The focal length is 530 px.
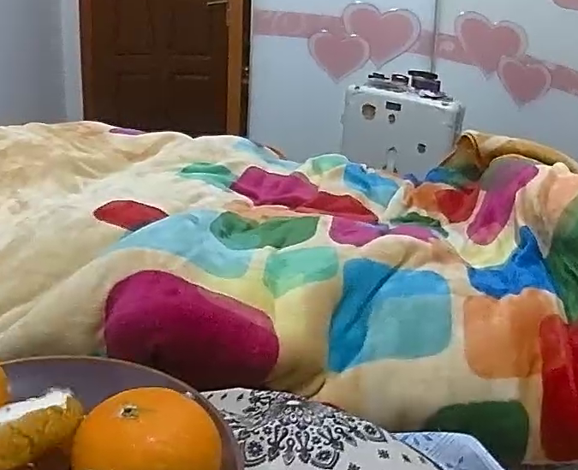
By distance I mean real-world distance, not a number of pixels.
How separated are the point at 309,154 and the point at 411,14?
0.697 metres

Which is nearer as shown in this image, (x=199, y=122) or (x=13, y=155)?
(x=13, y=155)

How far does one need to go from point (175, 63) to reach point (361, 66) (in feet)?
3.445

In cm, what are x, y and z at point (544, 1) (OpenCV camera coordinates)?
(100.1, -95.4, 174.3)

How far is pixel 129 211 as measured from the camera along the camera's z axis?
0.631 metres

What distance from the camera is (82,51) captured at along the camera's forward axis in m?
2.558

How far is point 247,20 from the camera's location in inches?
74.93

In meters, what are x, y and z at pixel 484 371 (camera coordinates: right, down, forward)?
(0.177, 0.110, 0.441)

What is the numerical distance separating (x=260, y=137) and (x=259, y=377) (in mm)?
1721

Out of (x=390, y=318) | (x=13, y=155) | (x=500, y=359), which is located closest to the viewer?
(x=500, y=359)

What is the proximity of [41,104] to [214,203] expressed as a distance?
81.74 inches

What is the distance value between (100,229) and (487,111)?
5.676 ft

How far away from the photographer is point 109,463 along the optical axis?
172 mm

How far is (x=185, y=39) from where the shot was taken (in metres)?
2.512

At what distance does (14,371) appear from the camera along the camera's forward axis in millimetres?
268

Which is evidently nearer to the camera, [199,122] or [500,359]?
[500,359]

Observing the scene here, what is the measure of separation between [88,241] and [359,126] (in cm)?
126.3

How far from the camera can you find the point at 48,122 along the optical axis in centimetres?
249.4

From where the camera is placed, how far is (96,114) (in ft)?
8.826

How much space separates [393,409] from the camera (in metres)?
0.433

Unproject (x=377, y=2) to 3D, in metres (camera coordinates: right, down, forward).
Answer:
(0.357, -0.889, 1.853)

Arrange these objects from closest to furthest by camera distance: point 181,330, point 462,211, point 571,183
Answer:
point 181,330
point 571,183
point 462,211

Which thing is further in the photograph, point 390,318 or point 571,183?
point 571,183
